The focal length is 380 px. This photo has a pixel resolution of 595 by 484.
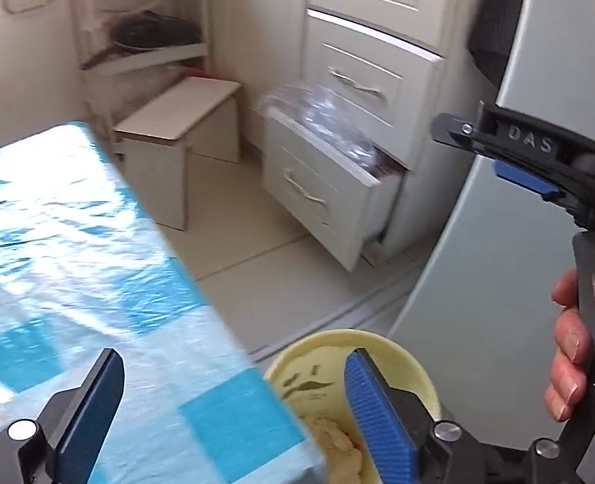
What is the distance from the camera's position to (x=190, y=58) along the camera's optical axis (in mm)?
1062

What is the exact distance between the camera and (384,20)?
0.57 meters

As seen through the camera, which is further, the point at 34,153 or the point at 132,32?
the point at 132,32

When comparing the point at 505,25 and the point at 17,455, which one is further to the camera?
the point at 505,25

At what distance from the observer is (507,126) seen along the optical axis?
0.15 m

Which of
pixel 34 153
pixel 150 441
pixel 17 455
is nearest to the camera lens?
pixel 17 455

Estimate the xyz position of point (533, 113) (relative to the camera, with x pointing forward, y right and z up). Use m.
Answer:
(0.320, 0.250, 0.131)

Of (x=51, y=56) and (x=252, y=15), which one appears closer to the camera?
(x=252, y=15)

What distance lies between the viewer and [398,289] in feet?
2.86

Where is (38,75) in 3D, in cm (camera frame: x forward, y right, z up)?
(93.6, -81.6, 56.6)

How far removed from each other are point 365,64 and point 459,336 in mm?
493

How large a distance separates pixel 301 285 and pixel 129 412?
66.1 cm

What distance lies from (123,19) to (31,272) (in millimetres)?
1057

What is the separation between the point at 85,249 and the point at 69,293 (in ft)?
0.15

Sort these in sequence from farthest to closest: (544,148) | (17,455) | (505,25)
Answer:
(505,25), (544,148), (17,455)

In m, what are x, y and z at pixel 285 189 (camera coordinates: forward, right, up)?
(0.862, -0.027, 0.119)

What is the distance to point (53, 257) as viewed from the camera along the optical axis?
267mm

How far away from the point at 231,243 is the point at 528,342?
0.69 m

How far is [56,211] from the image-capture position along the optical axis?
0.31 metres

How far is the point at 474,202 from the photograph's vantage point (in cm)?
42.2

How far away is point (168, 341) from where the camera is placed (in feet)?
0.75

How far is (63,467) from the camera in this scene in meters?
0.06

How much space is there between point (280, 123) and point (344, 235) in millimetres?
271
